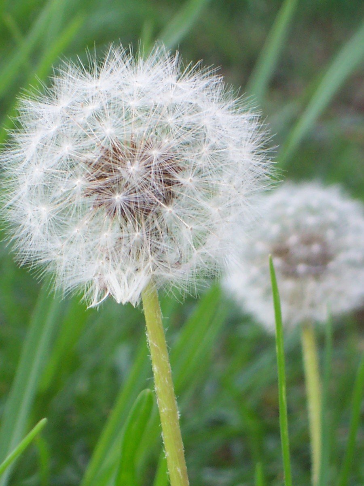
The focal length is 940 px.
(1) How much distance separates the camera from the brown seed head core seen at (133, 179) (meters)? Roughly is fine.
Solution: 0.15
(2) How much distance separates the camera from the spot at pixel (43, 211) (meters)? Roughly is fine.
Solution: 0.16
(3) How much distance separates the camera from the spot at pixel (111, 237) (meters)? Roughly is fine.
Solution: 0.15
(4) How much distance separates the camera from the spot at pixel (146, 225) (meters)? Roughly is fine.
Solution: 0.15
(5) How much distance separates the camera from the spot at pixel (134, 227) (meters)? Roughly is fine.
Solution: 0.15
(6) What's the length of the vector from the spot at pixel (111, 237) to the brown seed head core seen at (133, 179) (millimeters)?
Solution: 10
